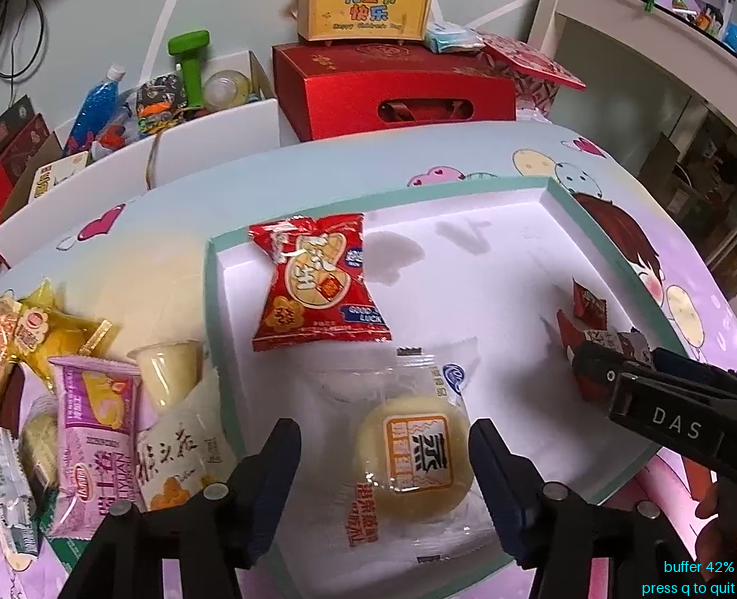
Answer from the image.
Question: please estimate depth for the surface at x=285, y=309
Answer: Looking through the camera, the surface at x=285, y=309 is about 17.4 centimetres away.

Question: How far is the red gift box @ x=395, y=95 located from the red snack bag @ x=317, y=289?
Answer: The direct distance between the red gift box @ x=395, y=95 and the red snack bag @ x=317, y=289 works out to 34.4 centimetres.

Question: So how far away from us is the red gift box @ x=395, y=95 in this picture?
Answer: Measured from the camera, the red gift box @ x=395, y=95 is 39.0 centimetres away.

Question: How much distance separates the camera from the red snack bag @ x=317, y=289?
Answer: The camera is separated from the red snack bag @ x=317, y=289 by 17.7 centimetres.

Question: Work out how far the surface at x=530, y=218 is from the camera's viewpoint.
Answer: The z-distance from the camera to the surface at x=530, y=218 is 27.4 centimetres.

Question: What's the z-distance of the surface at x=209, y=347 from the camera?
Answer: The distance from the camera to the surface at x=209, y=347 comes out to 16.1 centimetres.

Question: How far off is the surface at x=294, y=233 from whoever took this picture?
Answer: Looking through the camera, the surface at x=294, y=233 is about 18.7 centimetres away.

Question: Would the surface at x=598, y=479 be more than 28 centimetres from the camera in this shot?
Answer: no

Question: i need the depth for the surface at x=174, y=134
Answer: From the lens, the surface at x=174, y=134 is about 28.7 centimetres away.

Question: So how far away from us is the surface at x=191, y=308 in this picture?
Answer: Looking through the camera, the surface at x=191, y=308 is about 20.7 centimetres away.

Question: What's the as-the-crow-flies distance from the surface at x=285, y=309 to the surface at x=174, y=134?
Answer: distance from the surface at x=285, y=309 to the surface at x=174, y=134 is roughly 26.8 centimetres

